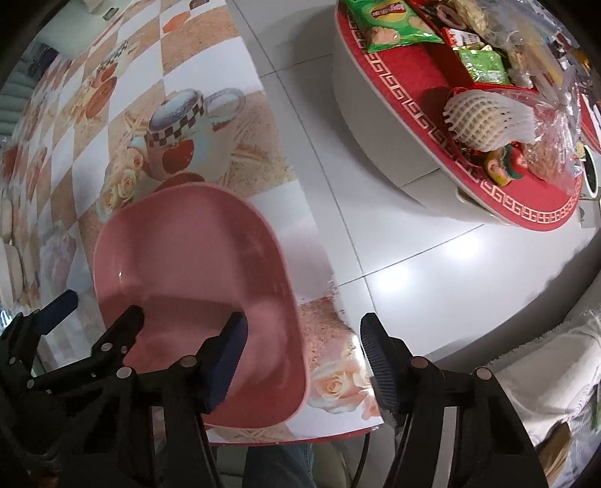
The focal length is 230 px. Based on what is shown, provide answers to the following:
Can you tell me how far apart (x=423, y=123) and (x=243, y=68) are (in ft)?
0.920

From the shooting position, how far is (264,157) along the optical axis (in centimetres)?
11.1

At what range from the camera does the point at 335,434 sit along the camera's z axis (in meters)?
0.131

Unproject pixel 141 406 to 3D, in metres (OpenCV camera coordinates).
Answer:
(-0.056, 0.052, 0.053)

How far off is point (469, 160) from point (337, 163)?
40.9 cm

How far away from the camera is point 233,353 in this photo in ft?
0.308

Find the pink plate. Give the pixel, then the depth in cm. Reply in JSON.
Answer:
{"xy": [195, 270], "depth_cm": 11.5}

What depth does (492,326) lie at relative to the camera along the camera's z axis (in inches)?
25.03

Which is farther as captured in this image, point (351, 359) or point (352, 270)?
point (352, 270)

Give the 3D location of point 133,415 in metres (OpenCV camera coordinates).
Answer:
(-0.054, 0.051, 0.046)

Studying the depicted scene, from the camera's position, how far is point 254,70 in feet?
0.343

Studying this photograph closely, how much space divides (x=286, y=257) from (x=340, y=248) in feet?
1.770

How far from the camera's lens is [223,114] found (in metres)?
0.110

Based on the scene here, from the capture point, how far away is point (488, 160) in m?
0.225

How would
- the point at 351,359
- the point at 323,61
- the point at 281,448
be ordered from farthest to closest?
the point at 323,61
the point at 281,448
the point at 351,359

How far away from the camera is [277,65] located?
22.69 inches

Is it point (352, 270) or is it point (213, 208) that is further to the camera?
point (352, 270)

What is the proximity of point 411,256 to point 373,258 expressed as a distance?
12.1 centimetres
